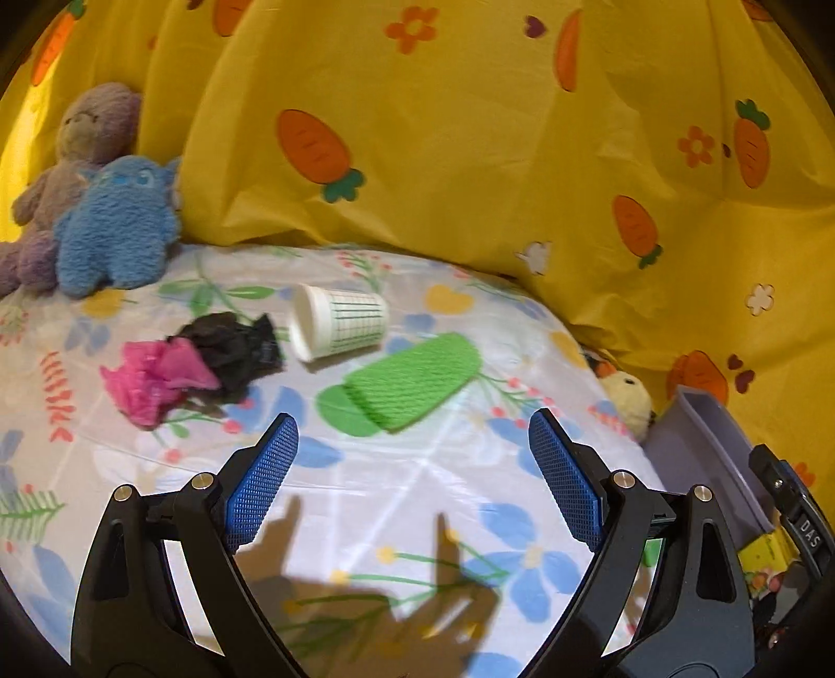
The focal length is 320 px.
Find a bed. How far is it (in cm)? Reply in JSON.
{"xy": [397, 501], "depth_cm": 19.2}
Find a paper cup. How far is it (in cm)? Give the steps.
Position in the image: (336, 328)
Edges: (333, 356), (342, 290)
Size in pixels = √((342 − 333)² + (356 − 290)²) = 67 px
Actual size ≈ 5.8 cm
Depth = focal length × actual size / size in pixels = 320 × 5.8 / 67 = 27.7 cm
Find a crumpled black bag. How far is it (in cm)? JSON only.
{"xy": [235, 349], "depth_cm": 18.4}
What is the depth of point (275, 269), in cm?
37.0
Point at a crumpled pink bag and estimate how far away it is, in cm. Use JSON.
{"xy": [157, 380], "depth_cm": 16.9}
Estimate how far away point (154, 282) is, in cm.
28.5
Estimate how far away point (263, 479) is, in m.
0.081
